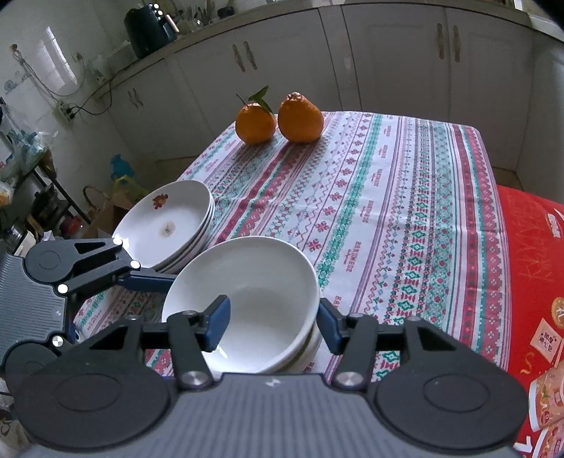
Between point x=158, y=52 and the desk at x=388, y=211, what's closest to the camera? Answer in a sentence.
The nearer one is the desk at x=388, y=211.
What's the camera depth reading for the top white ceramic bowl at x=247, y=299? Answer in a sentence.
The top white ceramic bowl at x=247, y=299 sits about 19.3 cm away.
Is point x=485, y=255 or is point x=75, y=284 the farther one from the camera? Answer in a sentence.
Point x=485, y=255 is farther.
